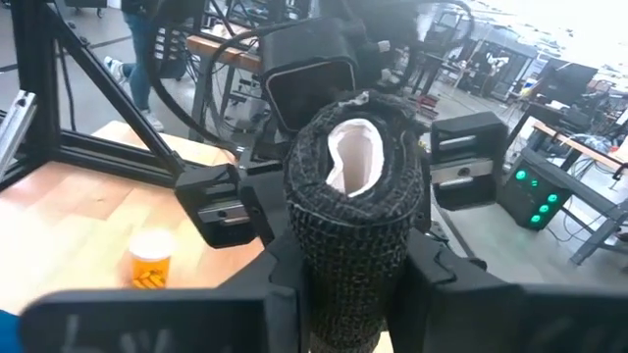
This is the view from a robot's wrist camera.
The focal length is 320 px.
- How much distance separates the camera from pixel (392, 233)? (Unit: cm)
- 6.7 centimetres
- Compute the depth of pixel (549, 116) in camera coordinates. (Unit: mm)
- 3445 millimetres
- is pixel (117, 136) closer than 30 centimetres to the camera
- no
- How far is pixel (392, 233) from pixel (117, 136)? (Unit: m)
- 0.657 metres
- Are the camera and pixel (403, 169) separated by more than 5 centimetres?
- yes
